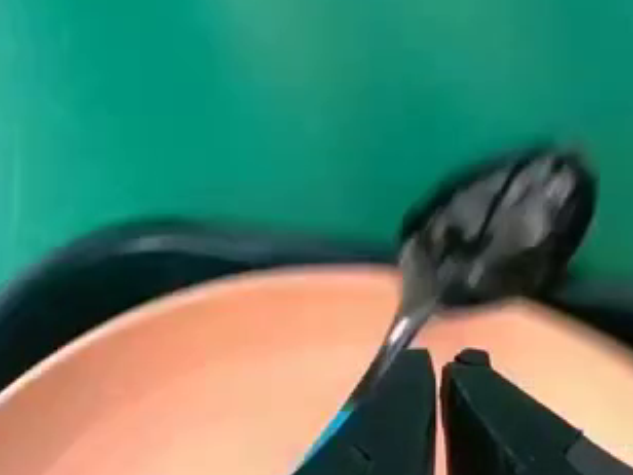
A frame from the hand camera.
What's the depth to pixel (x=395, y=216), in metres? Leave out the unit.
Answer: 0.209
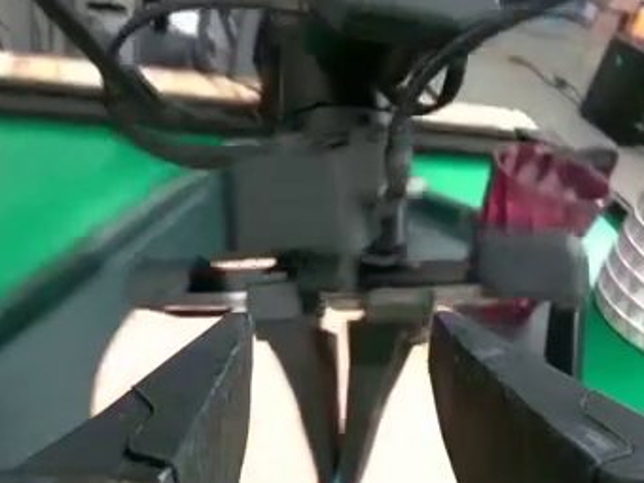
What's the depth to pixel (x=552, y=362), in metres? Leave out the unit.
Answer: 0.452
